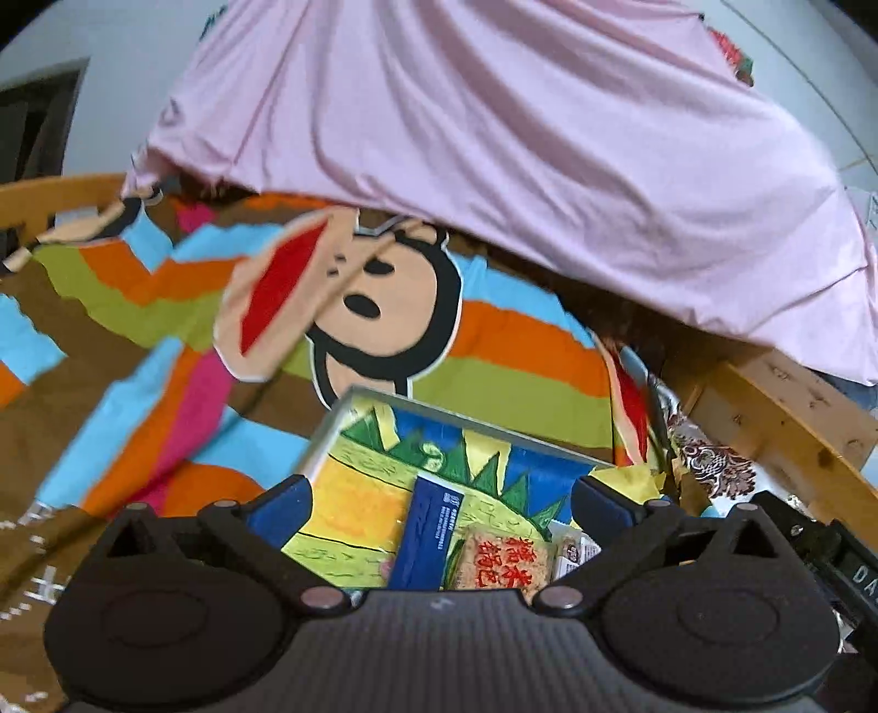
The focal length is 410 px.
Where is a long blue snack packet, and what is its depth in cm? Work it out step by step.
Position in the image: (434, 508)
Edge pixels: (404, 530), (450, 543)
Apparent span = √((450 − 404)² + (543 − 530)²) = 48 px
Physical span ≈ 3.7 cm
Depth = focal length × physical span ÷ apparent span = 410 × 3.7 ÷ 48 = 31.6 cm
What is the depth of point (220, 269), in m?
0.41
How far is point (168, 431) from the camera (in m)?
0.26
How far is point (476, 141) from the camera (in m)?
0.57
